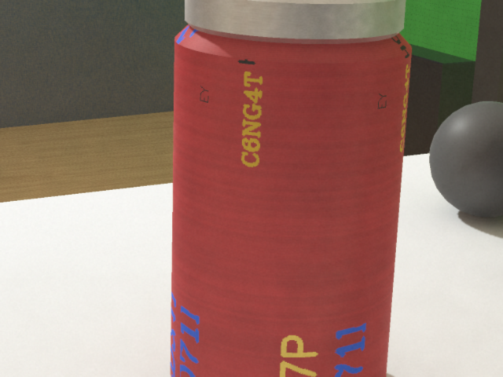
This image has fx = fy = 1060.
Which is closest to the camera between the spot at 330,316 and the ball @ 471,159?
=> The spot at 330,316
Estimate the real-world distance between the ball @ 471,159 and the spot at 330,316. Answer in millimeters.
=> ~250 mm
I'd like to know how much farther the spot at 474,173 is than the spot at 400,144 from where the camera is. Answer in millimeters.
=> ~219 mm
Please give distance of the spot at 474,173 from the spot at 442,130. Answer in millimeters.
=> ~34 mm
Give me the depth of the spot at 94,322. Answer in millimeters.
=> ~460 mm
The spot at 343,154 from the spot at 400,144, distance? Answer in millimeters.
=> ~30 mm
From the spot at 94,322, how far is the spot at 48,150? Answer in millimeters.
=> ~3237 mm
